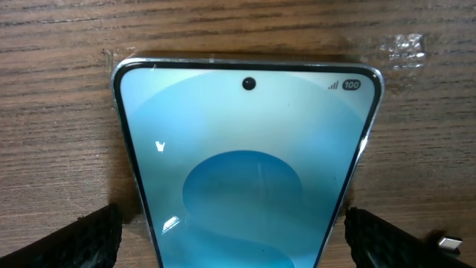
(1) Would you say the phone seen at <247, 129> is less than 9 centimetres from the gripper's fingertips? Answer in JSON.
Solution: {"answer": true}
